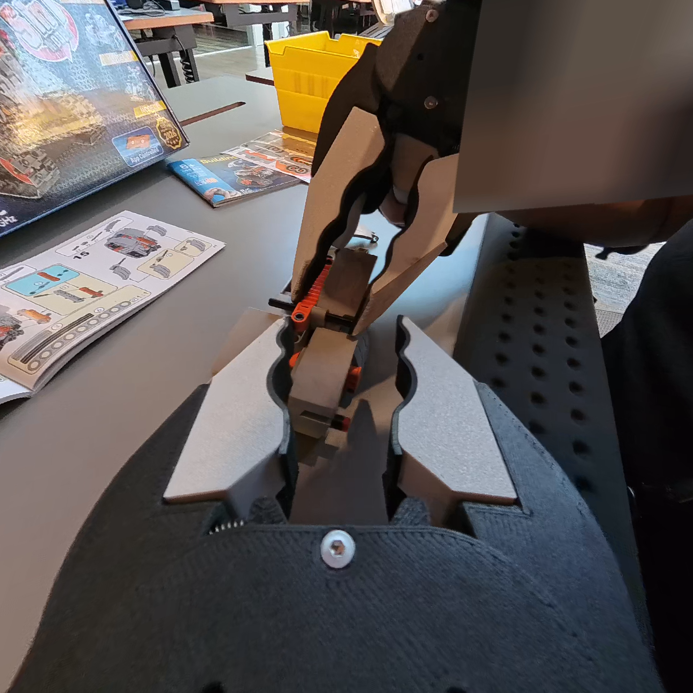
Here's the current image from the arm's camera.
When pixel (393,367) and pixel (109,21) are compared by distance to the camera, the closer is pixel (393,367).
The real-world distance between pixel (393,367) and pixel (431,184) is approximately 117mm.
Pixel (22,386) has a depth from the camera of 179mm.
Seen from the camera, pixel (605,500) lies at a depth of 145mm.
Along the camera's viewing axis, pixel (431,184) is 142mm out.
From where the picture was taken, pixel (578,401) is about 180mm away.
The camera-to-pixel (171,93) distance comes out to 585mm.
